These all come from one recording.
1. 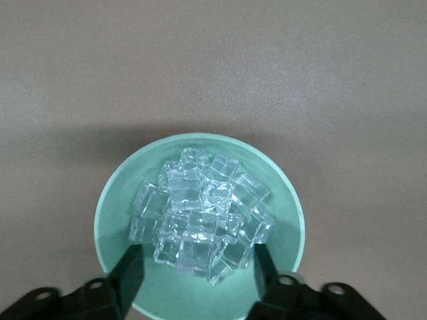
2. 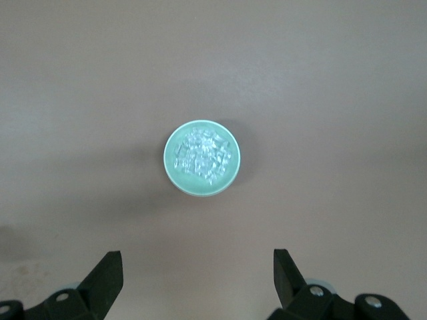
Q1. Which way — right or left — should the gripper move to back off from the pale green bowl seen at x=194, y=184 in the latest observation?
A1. right

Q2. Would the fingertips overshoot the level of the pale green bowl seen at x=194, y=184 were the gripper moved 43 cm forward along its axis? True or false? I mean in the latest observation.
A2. true

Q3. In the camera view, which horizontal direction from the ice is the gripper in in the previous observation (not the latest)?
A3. right

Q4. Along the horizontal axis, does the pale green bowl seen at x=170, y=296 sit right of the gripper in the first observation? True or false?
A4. false

